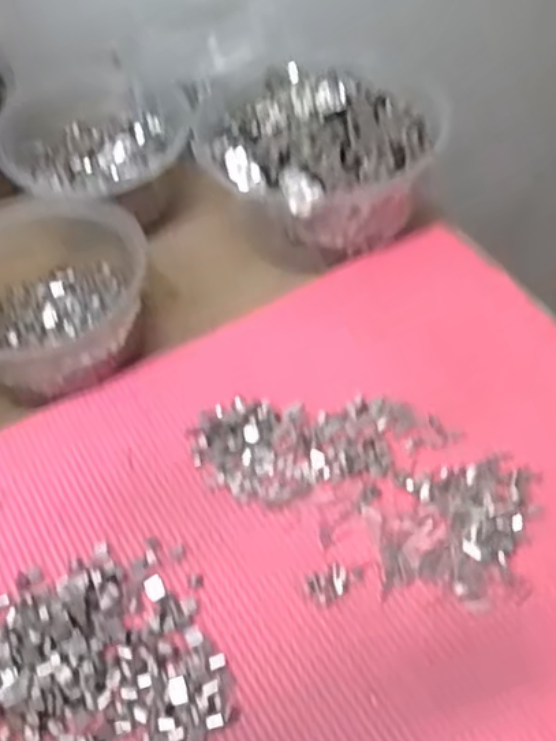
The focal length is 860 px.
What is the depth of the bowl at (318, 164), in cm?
49.5
